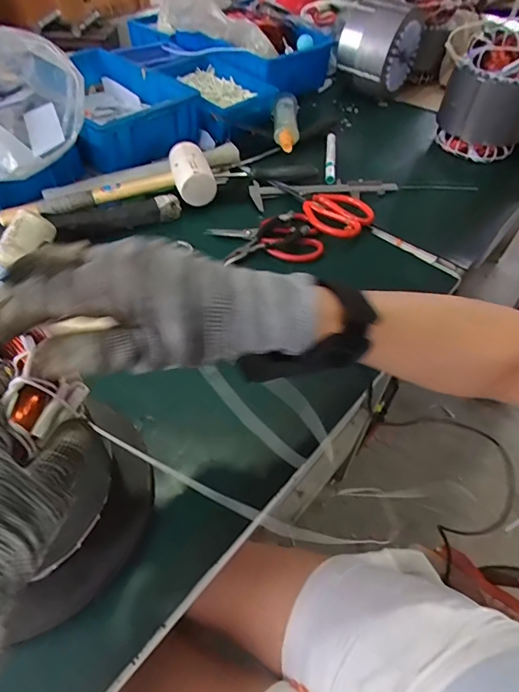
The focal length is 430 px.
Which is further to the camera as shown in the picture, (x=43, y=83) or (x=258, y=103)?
(x=258, y=103)

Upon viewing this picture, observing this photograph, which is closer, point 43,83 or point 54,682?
point 54,682

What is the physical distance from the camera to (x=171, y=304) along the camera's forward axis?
0.209 meters

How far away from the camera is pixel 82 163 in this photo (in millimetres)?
659

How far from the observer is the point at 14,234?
49.5 centimetres

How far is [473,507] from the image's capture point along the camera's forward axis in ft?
3.521

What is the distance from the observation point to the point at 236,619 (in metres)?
0.485

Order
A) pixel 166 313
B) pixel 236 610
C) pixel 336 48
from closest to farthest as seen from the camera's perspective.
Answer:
pixel 166 313
pixel 236 610
pixel 336 48

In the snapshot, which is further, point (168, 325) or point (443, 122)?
point (443, 122)

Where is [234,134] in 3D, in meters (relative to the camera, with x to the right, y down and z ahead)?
(-0.042, -0.352, 0.712)

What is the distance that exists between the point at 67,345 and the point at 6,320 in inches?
1.36

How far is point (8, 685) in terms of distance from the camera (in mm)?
268

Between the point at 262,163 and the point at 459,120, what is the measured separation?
0.397m

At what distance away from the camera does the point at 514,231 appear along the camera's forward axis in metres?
1.681

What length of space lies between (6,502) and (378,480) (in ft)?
3.481

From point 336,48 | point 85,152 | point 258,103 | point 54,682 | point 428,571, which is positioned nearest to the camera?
point 54,682

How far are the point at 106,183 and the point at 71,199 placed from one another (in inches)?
2.13

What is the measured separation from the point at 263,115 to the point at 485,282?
1223mm

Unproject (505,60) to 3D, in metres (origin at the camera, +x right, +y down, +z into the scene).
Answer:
(0.379, -0.441, 0.659)

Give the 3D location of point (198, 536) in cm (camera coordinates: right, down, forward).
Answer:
(-5.3, 16.7, 37.4)

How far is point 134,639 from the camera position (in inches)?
12.19

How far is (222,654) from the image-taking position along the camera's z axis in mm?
492

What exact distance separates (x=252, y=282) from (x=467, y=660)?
16.01 inches
